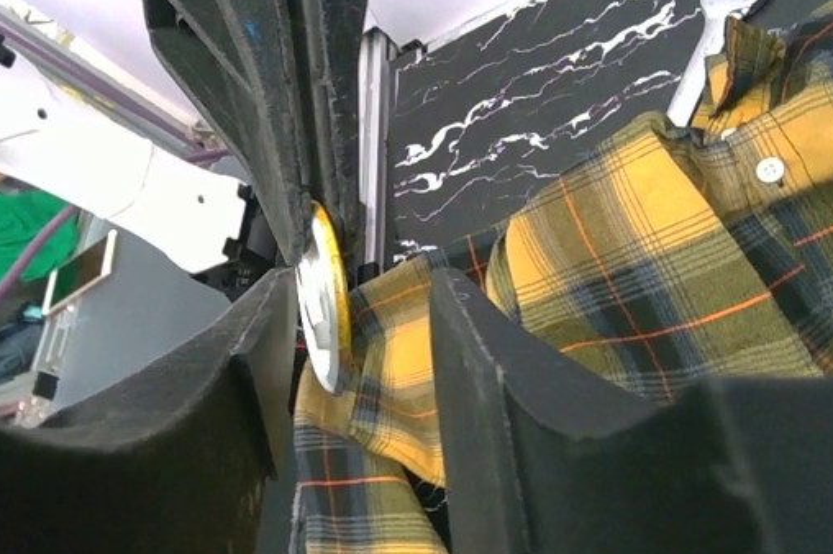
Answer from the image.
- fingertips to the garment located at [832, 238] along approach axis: 12.4 centimeters
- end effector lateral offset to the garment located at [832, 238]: right by 24.3 centimeters
